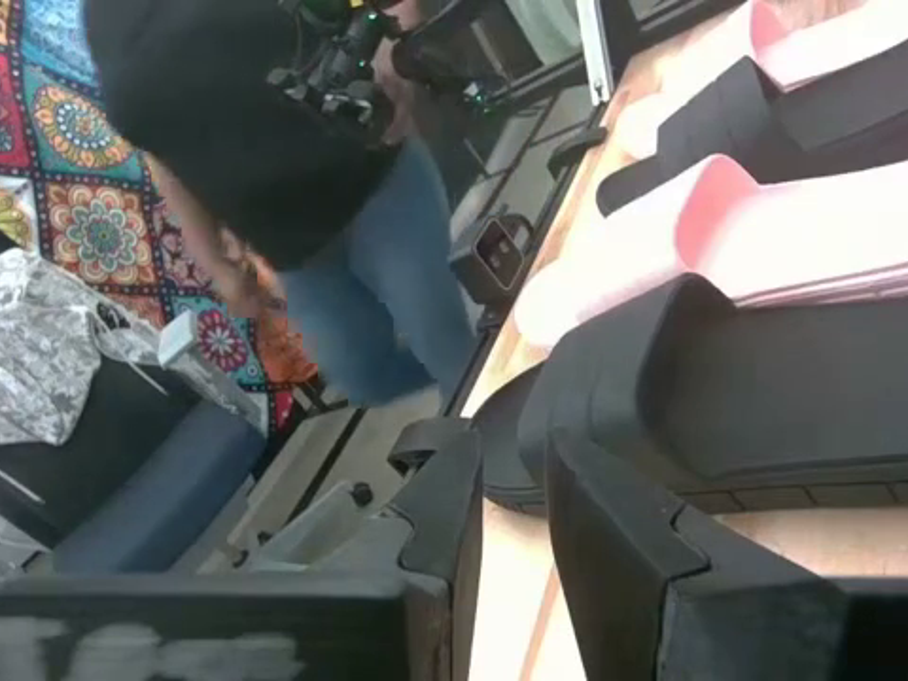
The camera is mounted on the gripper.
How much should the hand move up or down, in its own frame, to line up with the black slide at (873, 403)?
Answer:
down 3 centimeters
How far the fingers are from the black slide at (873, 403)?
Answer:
15 centimeters
